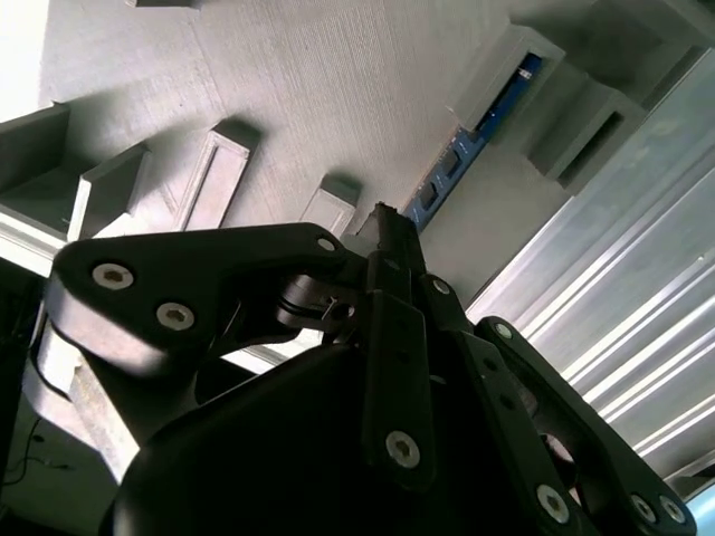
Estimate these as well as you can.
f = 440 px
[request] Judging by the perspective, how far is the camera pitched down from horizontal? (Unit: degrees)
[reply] 58
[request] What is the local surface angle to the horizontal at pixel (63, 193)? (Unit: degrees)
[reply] 83
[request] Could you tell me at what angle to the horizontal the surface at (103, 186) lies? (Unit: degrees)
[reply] 88
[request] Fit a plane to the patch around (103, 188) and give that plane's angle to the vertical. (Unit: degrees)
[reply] 2
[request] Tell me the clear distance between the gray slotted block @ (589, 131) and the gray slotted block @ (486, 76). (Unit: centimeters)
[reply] 2.0
